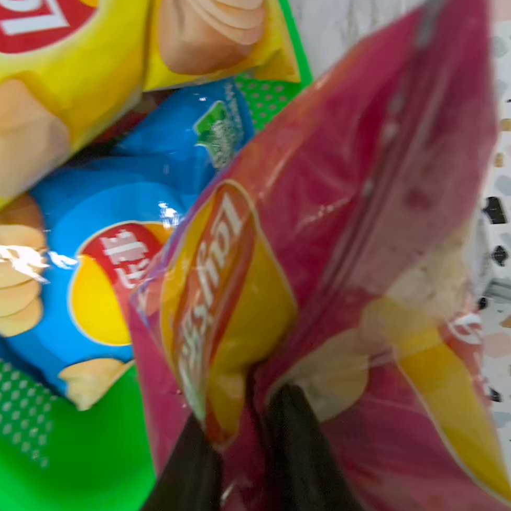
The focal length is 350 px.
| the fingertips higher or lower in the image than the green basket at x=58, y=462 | higher |
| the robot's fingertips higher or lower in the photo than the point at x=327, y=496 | higher |
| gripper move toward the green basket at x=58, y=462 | left: 4.2 inches / down: 4.5 inches / forward: 1.9 inches |
